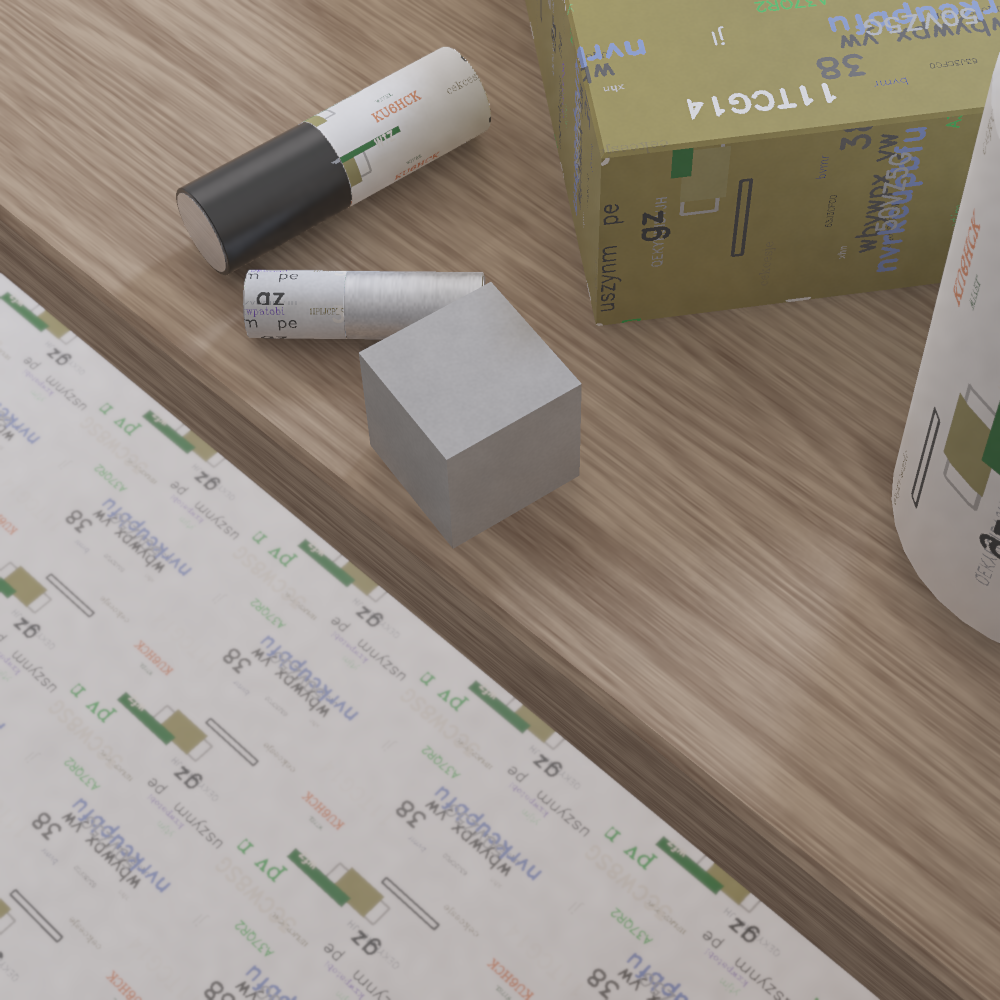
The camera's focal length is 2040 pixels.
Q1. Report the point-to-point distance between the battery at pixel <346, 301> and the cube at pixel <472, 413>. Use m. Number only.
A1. 0.05

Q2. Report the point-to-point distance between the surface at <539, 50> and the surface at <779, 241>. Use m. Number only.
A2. 0.09

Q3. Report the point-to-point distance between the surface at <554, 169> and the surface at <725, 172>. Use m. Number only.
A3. 0.07

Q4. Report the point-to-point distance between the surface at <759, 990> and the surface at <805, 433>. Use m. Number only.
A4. 0.80

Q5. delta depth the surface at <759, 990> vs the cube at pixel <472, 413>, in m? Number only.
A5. 0.77

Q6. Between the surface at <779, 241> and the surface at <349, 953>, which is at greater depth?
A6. surface at <349, 953>

